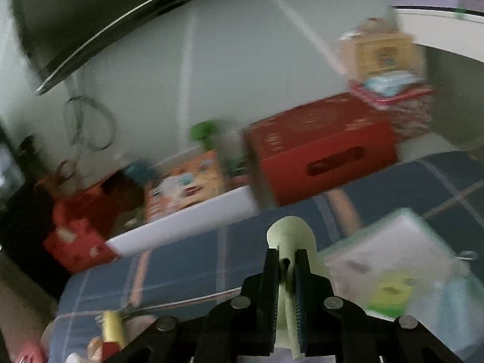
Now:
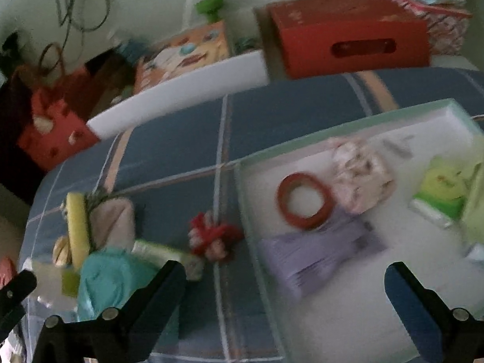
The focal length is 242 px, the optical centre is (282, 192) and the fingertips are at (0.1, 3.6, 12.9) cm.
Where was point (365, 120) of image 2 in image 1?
[327, 250]
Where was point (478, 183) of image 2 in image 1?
[426, 283]
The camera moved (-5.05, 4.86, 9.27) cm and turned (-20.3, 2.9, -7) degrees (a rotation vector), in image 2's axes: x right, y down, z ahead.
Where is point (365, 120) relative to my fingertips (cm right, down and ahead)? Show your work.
In image 1: (327, 250)
Lens distortion: too large to triangulate
Depth by eye ≈ 25.5 cm
Right of the camera ≈ 9.3 cm
Down from the camera ≈ -8.1 cm
Offset = (right, down, depth) - fingertips = (9.3, -8.1, 25.5) - (0.1, 3.6, 12.9) = (9.2, -11.7, 12.6) cm
Between the fingers? no
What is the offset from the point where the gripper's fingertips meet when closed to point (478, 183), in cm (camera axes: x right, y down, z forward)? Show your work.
In image 1: (426, 283)
Lens distortion: too large to triangulate
Depth by eye ≈ 16.2 cm
Right of the camera ≈ 17.3 cm
Down from the camera ≈ -0.8 cm
Offset = (right, down, depth) - fingertips = (17.3, -0.8, 16.2) - (0.1, 3.6, 12.9) = (17.2, -4.4, 3.3) cm
Between the fingers? no
